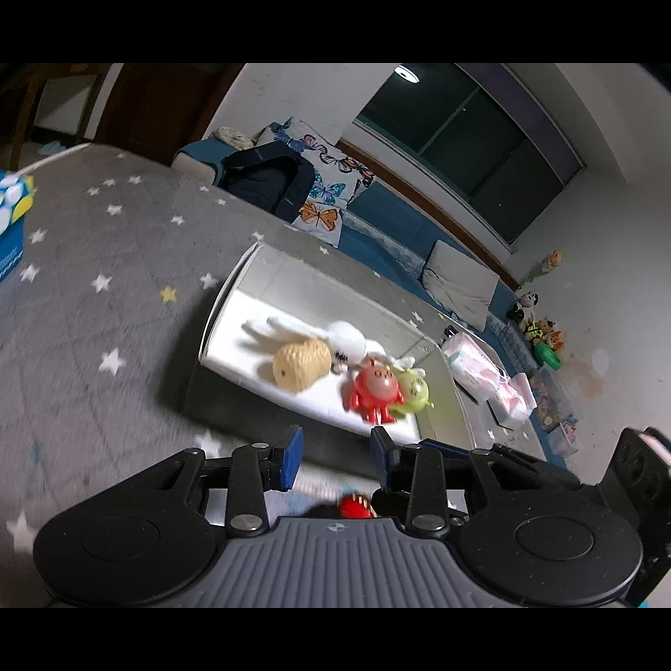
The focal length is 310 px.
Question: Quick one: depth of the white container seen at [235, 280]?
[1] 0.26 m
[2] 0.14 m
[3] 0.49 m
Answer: [1]

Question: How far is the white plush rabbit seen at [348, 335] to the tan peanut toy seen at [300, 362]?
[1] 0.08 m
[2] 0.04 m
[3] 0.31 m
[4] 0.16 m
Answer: [1]

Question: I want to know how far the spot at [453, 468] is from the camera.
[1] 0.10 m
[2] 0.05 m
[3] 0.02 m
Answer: [1]

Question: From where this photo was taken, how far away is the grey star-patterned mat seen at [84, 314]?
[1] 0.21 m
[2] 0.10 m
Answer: [1]

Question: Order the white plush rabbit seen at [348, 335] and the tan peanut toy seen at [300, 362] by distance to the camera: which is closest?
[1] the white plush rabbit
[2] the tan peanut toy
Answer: [2]

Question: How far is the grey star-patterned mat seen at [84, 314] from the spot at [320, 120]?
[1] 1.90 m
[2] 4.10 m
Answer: [1]

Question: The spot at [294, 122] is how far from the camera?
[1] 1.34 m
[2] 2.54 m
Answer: [1]

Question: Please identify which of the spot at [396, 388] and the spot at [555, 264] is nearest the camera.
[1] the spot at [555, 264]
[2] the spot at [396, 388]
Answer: [2]

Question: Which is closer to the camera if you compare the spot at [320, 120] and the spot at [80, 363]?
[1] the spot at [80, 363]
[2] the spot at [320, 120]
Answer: [1]

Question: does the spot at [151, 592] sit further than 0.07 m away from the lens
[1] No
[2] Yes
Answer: [1]

